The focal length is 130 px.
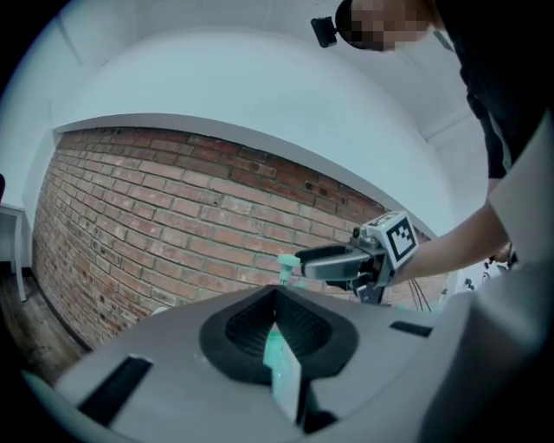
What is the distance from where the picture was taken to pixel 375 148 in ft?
1.698

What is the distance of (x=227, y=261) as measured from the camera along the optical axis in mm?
434

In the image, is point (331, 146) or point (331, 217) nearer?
point (331, 146)

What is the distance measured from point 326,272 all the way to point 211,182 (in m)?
0.475

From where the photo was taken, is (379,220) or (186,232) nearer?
(379,220)

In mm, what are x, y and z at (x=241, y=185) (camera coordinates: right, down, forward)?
(-133, -137, 479)

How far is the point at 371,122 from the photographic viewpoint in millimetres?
562

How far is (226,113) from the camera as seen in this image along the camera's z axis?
34.9cm

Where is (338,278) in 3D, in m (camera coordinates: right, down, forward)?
(0.086, 0.077, 0.161)

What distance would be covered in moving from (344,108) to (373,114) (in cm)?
31.4

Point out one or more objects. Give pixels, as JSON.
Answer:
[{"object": "pale teal strip", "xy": [280, 372]}]

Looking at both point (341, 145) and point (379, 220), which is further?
point (341, 145)

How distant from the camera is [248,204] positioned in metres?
0.478

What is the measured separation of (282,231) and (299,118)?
0.438 m

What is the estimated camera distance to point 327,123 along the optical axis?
45.0 cm

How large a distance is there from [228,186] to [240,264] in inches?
11.40

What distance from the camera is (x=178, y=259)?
1.282ft

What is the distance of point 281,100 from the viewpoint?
16.17 inches
